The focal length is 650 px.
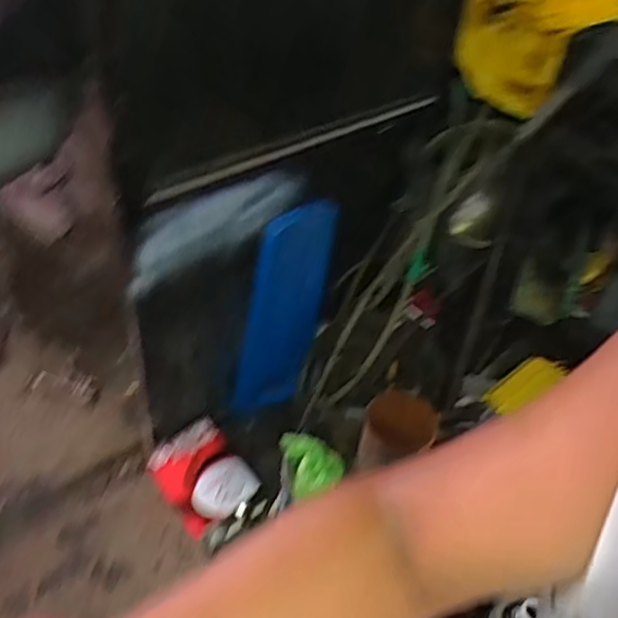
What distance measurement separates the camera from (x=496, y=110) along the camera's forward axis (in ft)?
4.518

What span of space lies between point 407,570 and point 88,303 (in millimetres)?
1563

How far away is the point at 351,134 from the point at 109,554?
1.094 m

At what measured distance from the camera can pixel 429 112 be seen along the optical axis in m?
1.368

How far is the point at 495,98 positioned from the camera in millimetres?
1504

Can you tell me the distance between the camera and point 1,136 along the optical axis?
5.575 ft

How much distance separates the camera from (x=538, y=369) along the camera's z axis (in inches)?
57.14

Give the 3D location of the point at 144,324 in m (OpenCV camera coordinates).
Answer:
(-0.347, 0.033, 1.377)

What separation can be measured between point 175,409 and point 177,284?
1.227 ft

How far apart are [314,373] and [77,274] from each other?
714mm

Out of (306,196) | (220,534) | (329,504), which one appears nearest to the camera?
(329,504)

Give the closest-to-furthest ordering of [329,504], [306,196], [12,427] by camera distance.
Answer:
[329,504], [306,196], [12,427]

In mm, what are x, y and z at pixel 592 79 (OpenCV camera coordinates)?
(502, -406, 1159)

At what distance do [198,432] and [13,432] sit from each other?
23.97 inches

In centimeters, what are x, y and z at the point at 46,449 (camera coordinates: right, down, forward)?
(-75.6, 40.4, 188.3)

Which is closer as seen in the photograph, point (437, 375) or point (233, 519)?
point (233, 519)

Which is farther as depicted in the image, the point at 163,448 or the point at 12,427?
the point at 12,427

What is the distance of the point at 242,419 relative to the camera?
169.5cm

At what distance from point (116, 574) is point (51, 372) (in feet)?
1.873

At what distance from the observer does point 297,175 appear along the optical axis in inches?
49.70

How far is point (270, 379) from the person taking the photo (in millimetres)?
1674

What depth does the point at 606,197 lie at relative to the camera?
3.910ft
